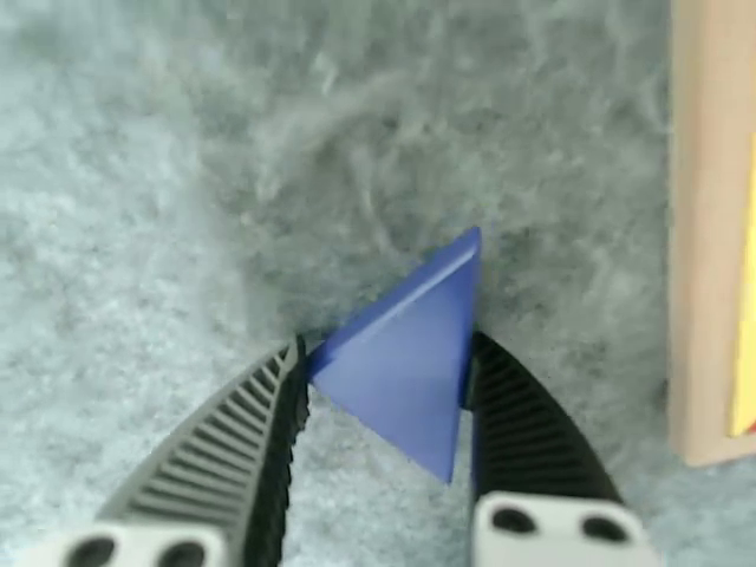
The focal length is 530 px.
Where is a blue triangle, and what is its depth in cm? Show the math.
Location: (392, 366)
Opposite edges: (331, 336), (467, 355)
Size in pixels = √((467 − 331)² + (355 − 336)²) = 137 px
True size ≈ 3.0 cm
Distance = focal length × true size / size in pixels = 530 × 3.0 / 137 = 11.6 cm
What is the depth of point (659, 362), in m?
0.13
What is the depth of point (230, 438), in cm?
9.3
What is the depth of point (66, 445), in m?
0.14
